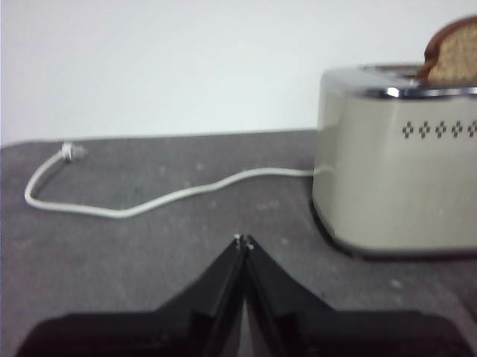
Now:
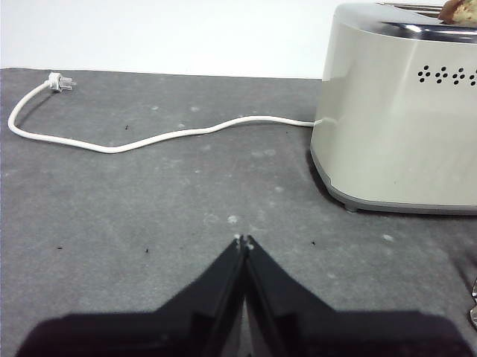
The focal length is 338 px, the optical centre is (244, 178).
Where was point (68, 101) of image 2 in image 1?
[81, 170]
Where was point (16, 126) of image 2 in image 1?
[32, 196]
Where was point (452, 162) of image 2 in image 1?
[448, 205]
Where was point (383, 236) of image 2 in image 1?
[392, 283]
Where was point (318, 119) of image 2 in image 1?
[317, 167]
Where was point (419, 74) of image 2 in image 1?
[404, 130]
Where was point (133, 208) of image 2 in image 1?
[144, 271]
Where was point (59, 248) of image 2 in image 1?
hidden
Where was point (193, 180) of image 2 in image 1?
[201, 238]
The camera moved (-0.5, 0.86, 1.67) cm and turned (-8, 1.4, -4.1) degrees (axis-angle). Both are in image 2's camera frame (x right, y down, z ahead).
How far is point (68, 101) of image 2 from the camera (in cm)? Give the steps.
Same point in image 1: (81, 170)
Lens distortion: small
Without the rotation = (81, 170) rotated by (8, -1.4, 4.1) degrees = (71, 110)
Shift in y = 110 − 101 = 9 px, too small to triangulate
Depth by eye ≈ 56.1 cm
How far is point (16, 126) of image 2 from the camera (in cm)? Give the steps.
Same point in image 1: (32, 196)
Lens distortion: small
Without the rotation = (32, 196) rotated by (8, -1.4, 4.1) degrees = (20, 133)
Shift in y = 133 − 126 = 7 px, too small to triangulate
Depth by eye ≈ 47.0 cm
